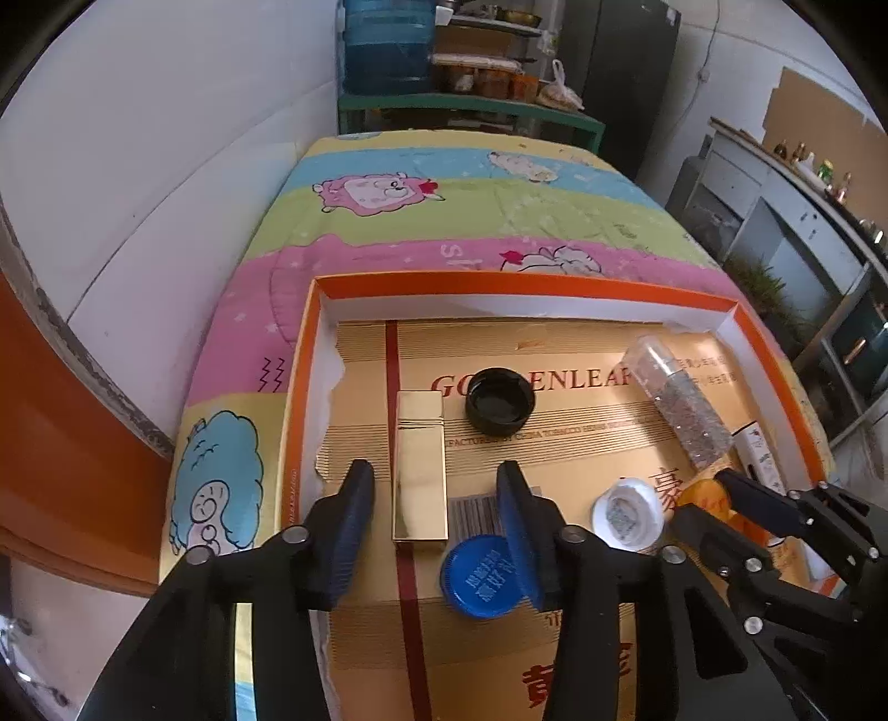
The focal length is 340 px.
> To bring the camera into contact with one of the blue cap at (479, 582) or the black cap at (500, 401), which needs less travel?
The blue cap
> If the photo were flipped upside down, which of the black cap at (500, 401) or the blue cap at (479, 582) would end up nearer the top edge?
The blue cap
